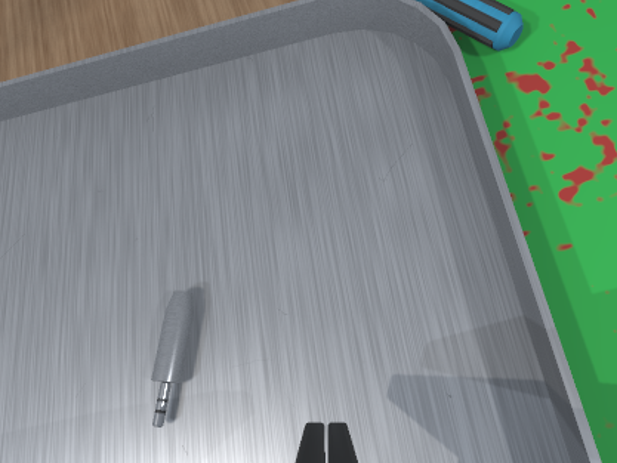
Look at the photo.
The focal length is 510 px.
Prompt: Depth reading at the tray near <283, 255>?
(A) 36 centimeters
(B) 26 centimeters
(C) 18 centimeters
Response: (C) 18 centimeters

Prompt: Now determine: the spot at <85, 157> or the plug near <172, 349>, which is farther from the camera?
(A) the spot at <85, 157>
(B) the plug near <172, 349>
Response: (A) the spot at <85, 157>

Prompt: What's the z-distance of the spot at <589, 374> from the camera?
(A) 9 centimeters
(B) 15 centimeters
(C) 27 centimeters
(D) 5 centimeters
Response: (B) 15 centimeters

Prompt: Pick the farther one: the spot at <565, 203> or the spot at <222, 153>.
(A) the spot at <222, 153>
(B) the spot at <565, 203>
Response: (A) the spot at <222, 153>

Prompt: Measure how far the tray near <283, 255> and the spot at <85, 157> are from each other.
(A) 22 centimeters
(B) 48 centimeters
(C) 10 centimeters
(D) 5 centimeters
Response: (C) 10 centimeters

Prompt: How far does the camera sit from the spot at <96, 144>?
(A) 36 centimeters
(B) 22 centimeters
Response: (B) 22 centimeters

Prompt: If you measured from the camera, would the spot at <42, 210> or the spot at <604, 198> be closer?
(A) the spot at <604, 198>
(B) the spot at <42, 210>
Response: (A) the spot at <604, 198>

